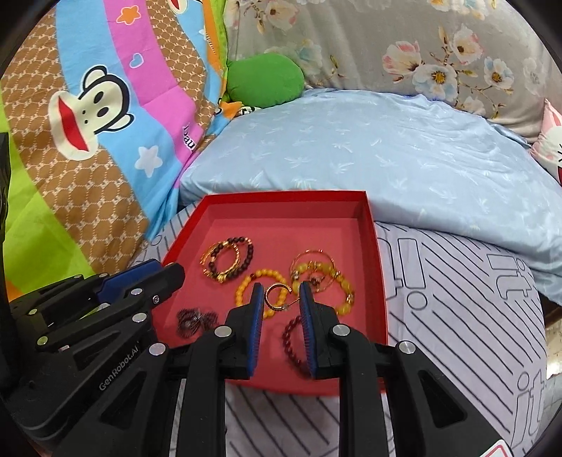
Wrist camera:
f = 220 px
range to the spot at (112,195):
278 millimeters.
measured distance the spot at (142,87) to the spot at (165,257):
404 millimeters.
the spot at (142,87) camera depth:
322 millimeters.
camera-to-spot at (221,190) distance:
379 millimeters.
